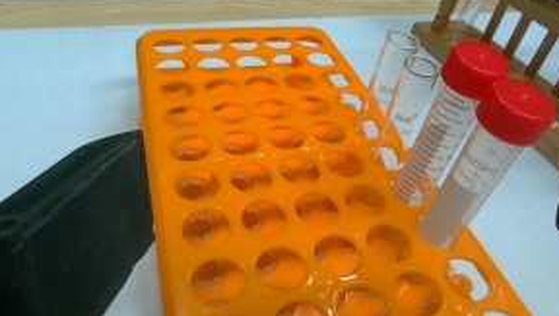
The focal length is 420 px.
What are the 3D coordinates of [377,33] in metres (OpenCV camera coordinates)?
(0.097, -0.122, 0.402)

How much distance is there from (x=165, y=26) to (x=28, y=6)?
0.454ft

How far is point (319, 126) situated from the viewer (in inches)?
8.51

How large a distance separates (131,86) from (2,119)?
0.076 m

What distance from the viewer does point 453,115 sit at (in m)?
0.147

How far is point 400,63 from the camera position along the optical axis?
0.591ft

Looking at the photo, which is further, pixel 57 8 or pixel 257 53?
pixel 57 8

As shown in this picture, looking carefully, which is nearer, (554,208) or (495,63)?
(495,63)

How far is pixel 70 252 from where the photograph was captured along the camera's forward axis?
0.219ft

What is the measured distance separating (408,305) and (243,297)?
6.0cm

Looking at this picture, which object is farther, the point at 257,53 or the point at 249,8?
the point at 249,8

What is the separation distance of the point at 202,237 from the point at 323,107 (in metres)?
0.101

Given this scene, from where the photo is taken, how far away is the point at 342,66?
0.260 meters

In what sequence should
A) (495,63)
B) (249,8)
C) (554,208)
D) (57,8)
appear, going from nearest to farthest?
1. (495,63)
2. (554,208)
3. (57,8)
4. (249,8)

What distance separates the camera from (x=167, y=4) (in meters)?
0.434

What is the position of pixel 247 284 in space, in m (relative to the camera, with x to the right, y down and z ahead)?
(-0.011, 0.043, 0.148)

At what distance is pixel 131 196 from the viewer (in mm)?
82

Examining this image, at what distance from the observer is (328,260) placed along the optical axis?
164 mm

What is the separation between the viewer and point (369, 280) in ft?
0.504

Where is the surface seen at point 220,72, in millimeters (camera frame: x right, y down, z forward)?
(-33, -48, 239)

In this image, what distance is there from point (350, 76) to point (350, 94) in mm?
20

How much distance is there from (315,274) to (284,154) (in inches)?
2.44

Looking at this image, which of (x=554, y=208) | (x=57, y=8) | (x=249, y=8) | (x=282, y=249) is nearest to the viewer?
(x=282, y=249)
